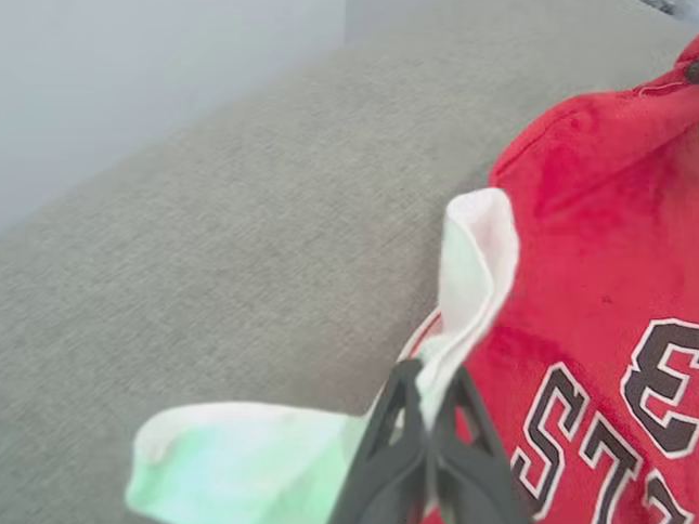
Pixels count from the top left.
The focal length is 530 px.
[INFO] foreground pick, the spot at <598, 366> vs the spot at <315, 256>: spot at <598, 366>
[INFO] foreground pick, the spot at <357, 154> vs the garment at <669, 269>: garment at <669, 269>
[INFO] foreground pick, the spot at <322, 168> vs the spot at <85, 330>: spot at <85, 330>
[INFO] foreground pick, the spot at <409, 234> vs the spot at <212, 332>: spot at <212, 332>
[INFO] real distance the garment at <669, 269> to the spot at <409, 234> (cm): 15.3
